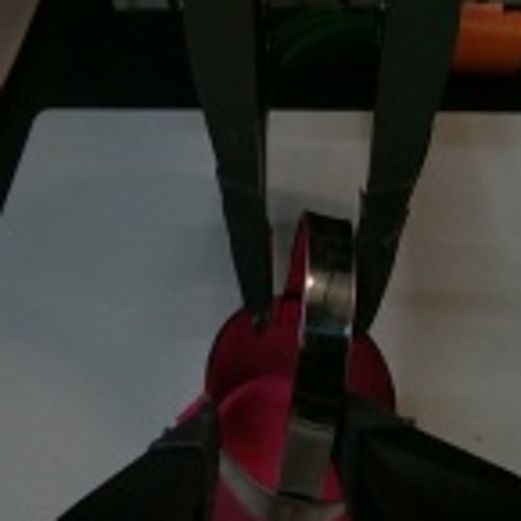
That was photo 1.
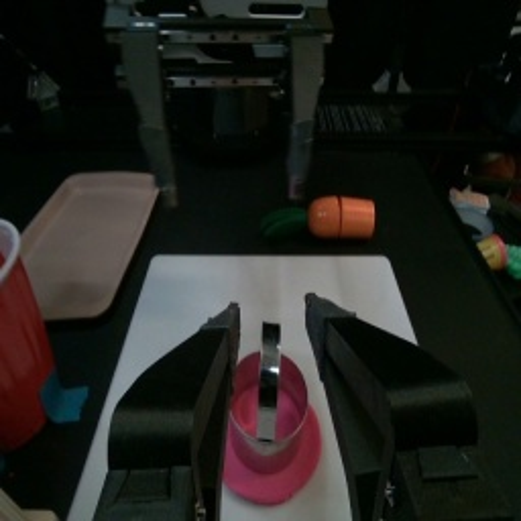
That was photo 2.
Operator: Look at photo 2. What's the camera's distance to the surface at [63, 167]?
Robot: around 484 mm
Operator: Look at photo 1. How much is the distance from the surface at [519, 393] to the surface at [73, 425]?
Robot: around 153 mm
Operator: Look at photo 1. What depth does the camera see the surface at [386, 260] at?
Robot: around 165 mm
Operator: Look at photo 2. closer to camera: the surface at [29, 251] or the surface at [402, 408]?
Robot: the surface at [402, 408]
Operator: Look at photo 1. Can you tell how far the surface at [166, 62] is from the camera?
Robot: around 299 mm
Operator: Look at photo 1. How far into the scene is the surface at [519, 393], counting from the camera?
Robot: around 192 mm
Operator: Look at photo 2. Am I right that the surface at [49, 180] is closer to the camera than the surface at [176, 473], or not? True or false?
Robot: false
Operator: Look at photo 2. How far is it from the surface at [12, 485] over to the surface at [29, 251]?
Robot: around 217 mm
